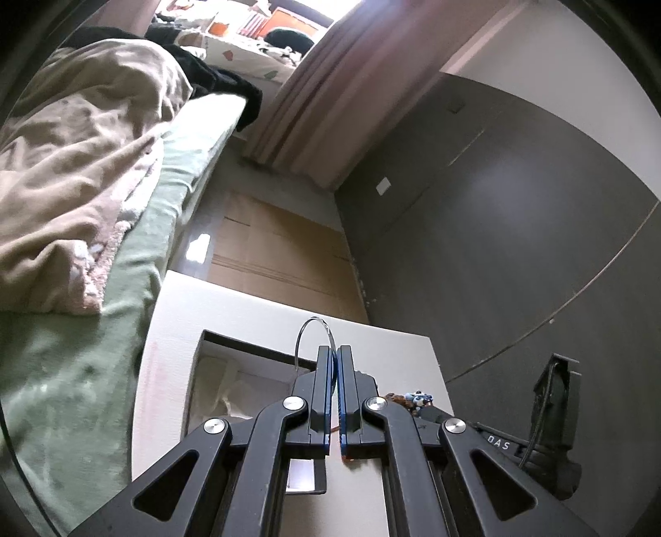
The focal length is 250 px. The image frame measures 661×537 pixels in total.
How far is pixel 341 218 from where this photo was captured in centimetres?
155.4

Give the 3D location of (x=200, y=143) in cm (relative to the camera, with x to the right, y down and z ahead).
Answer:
(-28.6, -31.2, 43.6)

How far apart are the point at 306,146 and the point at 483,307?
1.27 meters

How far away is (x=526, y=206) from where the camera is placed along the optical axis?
61.8cm

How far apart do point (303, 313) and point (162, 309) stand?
171 mm

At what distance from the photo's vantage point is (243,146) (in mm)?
1297

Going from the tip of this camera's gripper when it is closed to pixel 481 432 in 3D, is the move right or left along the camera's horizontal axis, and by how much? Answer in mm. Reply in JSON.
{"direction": "right", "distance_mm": 113}

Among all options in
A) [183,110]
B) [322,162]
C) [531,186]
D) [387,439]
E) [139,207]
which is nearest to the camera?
[387,439]

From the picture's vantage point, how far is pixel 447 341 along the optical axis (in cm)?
77.1

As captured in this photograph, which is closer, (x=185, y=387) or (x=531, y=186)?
(x=185, y=387)

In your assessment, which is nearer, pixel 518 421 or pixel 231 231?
pixel 518 421

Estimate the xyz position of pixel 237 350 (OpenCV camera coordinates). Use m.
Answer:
(-0.075, 0.050, 0.189)

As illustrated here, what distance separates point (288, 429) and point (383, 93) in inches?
62.10

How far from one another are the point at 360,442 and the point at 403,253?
104.0 cm

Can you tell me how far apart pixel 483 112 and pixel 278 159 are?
1149 millimetres

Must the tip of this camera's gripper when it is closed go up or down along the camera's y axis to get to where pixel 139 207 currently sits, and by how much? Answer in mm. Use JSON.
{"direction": "up", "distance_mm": 137}

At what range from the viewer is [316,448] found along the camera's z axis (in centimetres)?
6.7

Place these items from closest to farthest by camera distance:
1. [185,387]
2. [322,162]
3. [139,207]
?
[185,387], [139,207], [322,162]

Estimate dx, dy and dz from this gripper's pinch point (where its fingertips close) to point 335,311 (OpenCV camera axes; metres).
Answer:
(0.013, 0.064, 0.909)

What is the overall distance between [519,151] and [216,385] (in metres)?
1.07

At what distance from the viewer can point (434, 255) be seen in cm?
90.9

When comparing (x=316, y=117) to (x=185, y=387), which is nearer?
(x=185, y=387)

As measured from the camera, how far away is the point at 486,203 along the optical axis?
752 mm

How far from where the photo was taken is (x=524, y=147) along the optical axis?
62.4 centimetres

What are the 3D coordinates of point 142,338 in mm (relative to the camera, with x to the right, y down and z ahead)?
(-196, 53, 205)

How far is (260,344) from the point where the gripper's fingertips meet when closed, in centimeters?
15.1

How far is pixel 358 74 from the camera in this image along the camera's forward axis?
101.7 cm
